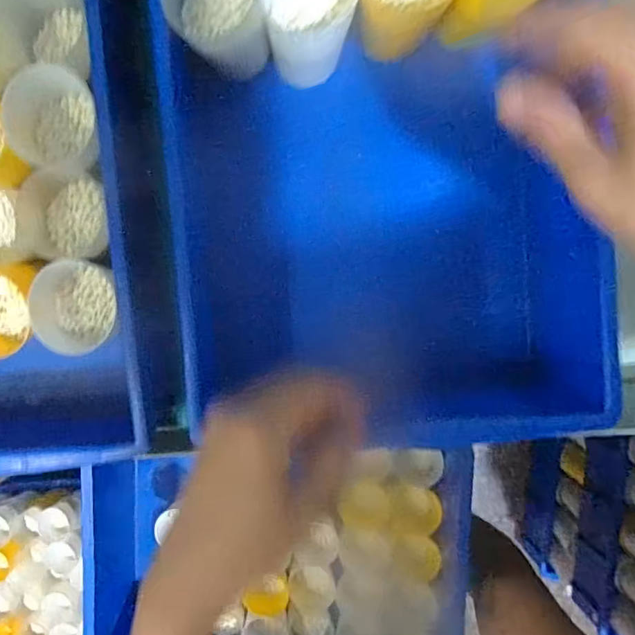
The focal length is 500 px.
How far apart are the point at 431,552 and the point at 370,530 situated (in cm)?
7.9

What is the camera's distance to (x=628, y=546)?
796 millimetres

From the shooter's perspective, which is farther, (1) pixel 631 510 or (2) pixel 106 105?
(1) pixel 631 510

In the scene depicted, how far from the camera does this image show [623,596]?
800 mm

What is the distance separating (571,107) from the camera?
245 millimetres

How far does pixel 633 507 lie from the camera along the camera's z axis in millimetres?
791

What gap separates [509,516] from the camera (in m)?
1.091

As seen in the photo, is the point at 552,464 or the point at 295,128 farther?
the point at 552,464

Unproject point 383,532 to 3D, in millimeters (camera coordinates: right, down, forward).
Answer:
(82, 287, 686)

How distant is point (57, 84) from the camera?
13.63 inches

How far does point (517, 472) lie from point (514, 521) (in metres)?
0.097

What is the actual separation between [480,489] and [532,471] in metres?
0.114

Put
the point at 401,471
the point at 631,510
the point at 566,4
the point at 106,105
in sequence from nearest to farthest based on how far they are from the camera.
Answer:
the point at 106,105, the point at 566,4, the point at 401,471, the point at 631,510

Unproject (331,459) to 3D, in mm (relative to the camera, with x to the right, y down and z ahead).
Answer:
(5, 68, 241)

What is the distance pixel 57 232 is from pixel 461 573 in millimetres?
628

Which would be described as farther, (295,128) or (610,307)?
(295,128)

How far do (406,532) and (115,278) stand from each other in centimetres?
53.8

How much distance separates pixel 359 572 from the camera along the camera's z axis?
27.09 inches

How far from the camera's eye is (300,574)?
0.691 m

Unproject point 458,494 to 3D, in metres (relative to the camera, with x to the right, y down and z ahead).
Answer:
(0.171, 0.225, 0.672)

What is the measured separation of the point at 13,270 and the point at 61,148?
0.097m

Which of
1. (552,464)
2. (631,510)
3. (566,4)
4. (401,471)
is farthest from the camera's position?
(552,464)

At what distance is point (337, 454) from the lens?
0.245 metres
